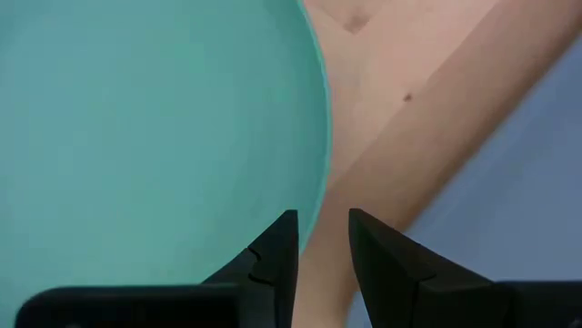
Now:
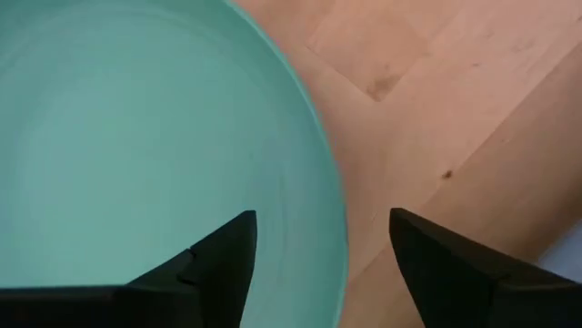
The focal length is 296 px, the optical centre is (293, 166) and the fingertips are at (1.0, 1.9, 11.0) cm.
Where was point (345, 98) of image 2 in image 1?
[327, 30]
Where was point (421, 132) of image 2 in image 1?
[387, 61]
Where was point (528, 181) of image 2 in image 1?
[467, 103]
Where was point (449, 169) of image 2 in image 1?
[409, 92]
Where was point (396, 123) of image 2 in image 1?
[367, 53]
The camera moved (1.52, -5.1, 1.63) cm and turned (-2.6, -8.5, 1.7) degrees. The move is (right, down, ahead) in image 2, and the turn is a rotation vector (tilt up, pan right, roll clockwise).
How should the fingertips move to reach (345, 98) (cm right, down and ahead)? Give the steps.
Match in image 1: (327, 30)
Lens distortion: small
Without the rotation = (327, 30) rotated by (2.6, 8.5, -1.7) degrees = (369, 8)
Disparity in y = 8 - 98 = -90 px
Pixels from centre = 8 - 166 = -158 px
Depth = (focal length * move down - pixels from centre * move ahead) / disparity = (296 * (-5.1) - (-158) * 1.63) / (-90) = (-1509.6 - (-257.54)) / (-90) = -1252.06 / (-90) = 13.9 cm
Right of the camera = (x - centre x) * depth / focal length = (345 - 293) * 13.9 / 296 = 2.4 cm
Down from the camera = (y - centre y) * depth / focal length = (98 - 166) * 13.9 / 296 = -3.2 cm
Offset = (right, down, depth) - fingertips = (2.4, -3.2, 13.9) - (1.0, 1.9, 11.0) = (1.4, -5.1, 2.9) cm
Between the fingers? no
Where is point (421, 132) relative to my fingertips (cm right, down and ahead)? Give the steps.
Match in image 1: (387, 61)
Lens distortion: small
Without the rotation = (387, 61) rotated by (2.6, 8.5, -1.7) degrees = (437, 35)
Disparity in y = 35 - 132 = -97 px
Pixels from centre = 35 - 166 = -131 px
Depth = (focal length * move down - pixels from centre * move ahead) / disparity = (296 * (-5.1) - (-131) * 1.63) / (-97) = (-1509.6 - (-213.53)) / (-97) = -1296.07 / (-97) = 13.4 cm
Right of the camera = (x - centre x) * depth / focal length = (421 - 293) * 13.4 / 296 = 5.8 cm
Down from the camera = (y - centre y) * depth / focal length = (132 - 166) * 13.4 / 296 = -1.5 cm
Offset = (right, down, depth) - fingertips = (5.8, -1.5, 13.4) - (1.0, 1.9, 11.0) = (4.8, -3.4, 2.4) cm
Between the fingers? no
